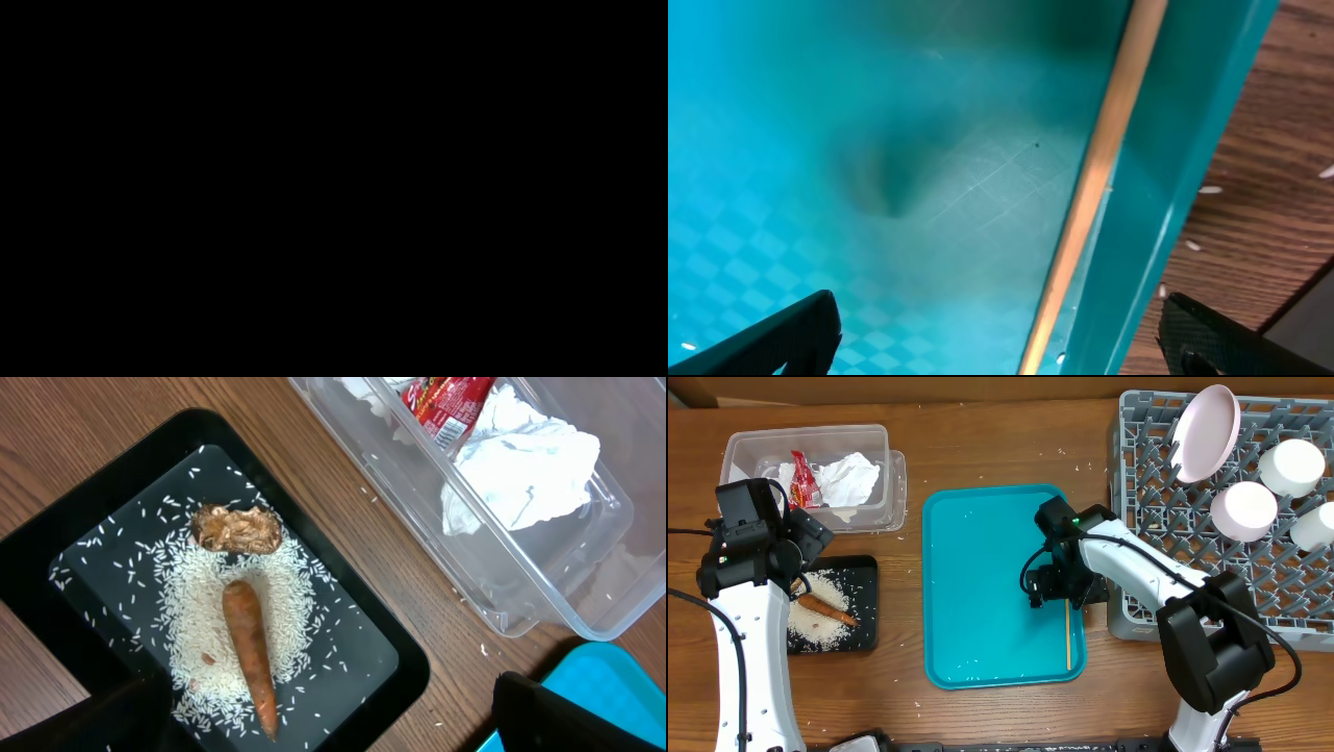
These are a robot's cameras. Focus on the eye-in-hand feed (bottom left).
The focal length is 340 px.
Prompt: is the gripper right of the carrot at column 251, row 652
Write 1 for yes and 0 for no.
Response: 1

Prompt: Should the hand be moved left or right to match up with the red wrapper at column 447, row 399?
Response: right

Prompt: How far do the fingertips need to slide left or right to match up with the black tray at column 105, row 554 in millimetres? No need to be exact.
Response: 176 to the left

